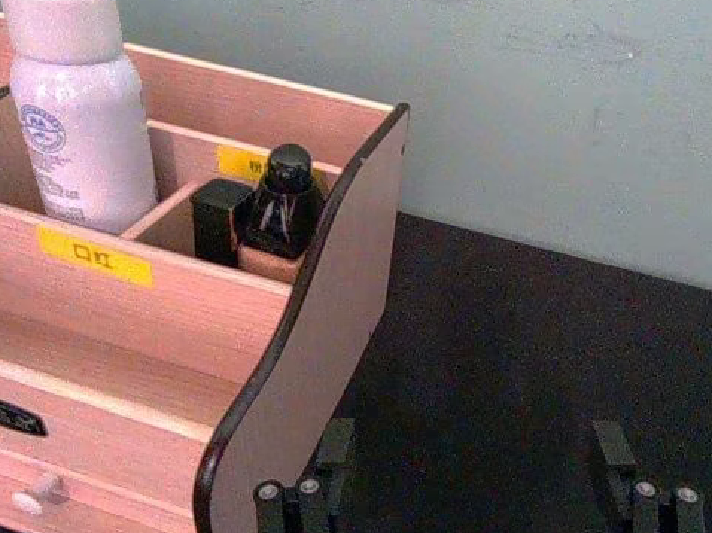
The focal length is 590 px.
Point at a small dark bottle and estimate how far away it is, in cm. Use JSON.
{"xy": [289, 200], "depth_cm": 22.5}
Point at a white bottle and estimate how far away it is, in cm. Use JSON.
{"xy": [73, 81], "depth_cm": 21.0}
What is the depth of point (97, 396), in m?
0.186
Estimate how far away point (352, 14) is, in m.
0.397
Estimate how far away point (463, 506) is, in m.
0.275
